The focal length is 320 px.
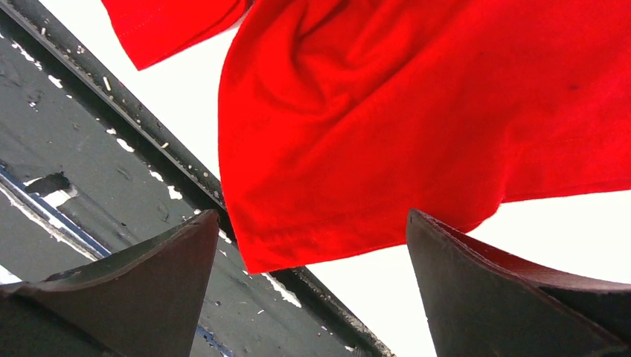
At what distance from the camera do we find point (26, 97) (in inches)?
6.06

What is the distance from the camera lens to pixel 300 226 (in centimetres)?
16.9

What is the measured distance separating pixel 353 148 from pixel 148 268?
9.9 cm

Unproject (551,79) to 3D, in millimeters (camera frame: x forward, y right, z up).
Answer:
(137, 102, 43)

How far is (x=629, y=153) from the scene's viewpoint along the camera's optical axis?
0.146 meters

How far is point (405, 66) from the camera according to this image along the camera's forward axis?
0.138 m

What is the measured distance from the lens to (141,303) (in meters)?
0.083

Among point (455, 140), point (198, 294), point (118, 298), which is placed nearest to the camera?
point (118, 298)

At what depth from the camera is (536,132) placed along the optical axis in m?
0.145

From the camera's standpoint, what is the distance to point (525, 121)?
0.144 meters

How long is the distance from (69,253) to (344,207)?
156 millimetres

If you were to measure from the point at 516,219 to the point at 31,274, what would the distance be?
271 millimetres

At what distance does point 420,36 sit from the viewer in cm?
13.4

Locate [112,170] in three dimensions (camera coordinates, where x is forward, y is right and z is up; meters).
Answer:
(0.164, -0.103, 0.005)

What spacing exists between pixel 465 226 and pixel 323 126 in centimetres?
8.8

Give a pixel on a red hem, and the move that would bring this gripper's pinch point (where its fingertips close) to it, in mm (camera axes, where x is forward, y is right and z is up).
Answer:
(335, 252), offset (24, 13, -22)

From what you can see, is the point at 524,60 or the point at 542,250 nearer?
the point at 524,60

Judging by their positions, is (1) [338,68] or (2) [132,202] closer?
(1) [338,68]
